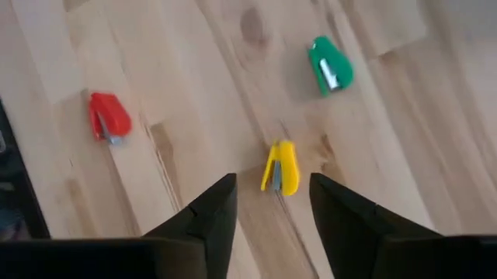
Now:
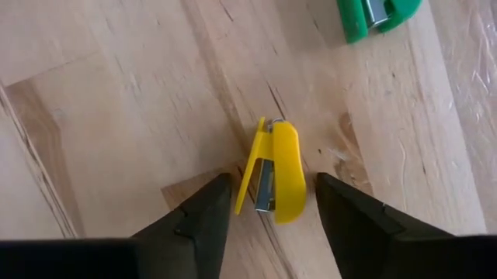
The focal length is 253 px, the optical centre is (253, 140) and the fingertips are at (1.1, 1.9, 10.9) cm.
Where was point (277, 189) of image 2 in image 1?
[282, 177]
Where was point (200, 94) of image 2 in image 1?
[243, 128]
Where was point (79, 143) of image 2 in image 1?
[182, 155]
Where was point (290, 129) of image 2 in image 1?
[288, 144]
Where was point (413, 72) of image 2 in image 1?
[365, 111]
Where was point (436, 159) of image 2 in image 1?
[384, 160]
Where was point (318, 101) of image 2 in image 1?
[308, 128]
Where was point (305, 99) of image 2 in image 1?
[301, 128]
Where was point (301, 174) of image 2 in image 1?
[297, 168]
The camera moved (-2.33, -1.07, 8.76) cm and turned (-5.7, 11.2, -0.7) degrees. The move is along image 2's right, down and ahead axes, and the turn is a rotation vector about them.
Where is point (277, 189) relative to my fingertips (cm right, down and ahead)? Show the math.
In image 1: (282, 177)
Lens distortion: small
Corrected for the turn = (282, 177) rotated by (5.7, -11.2, 0.7) degrees = (232, 151)
Disparity in x = 232 - 277 = -45 px
Pixels from centre = 232 - 253 = -21 px
Depth = (focal length * move right - pixels from centre * move ahead) / disparity = (253 * (-2.33) - (-21) * 8.76) / (-45) = (-589.49 - (-183.96)) / (-45) = -405.53 / (-45) = 9.0 cm
Right of the camera = (x - centre x) * depth / focal length = (277 - 253) * 9.0 / 253 = 0.9 cm
Down from the camera = (y - centre y) * depth / focal length = (189 - 140) * 9.0 / 253 = 1.7 cm
From the fingertips = (right, down, depth) - fingertips = (0.9, 1.7, 9.0) - (1.1, 1.9, 10.9) = (-0.2, -0.2, -1.9) cm
Between the fingers? yes
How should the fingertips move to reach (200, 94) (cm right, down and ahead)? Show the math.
In image 1: (243, 128)
Lens distortion: small
Corrected for the turn = (243, 128) rotated by (5.7, -11.2, 0.7) degrees = (192, 101)
Disparity in x = 192 - 200 = -8 px, too small to triangulate
Depth: about 10.8 cm
Right of the camera = (x - centre x) * depth / focal length = (200 - 253) * 10.8 / 253 = -2.3 cm
Down from the camera = (y - centre y) * depth / focal length = (94 - 140) * 10.8 / 253 = -2.0 cm
From the fingertips = (right, down, depth) - fingertips = (-2.3, -2.0, 10.8) - (1.1, 1.9, 10.9) = (-3.4, -3.9, -0.1) cm
Between the fingers? no
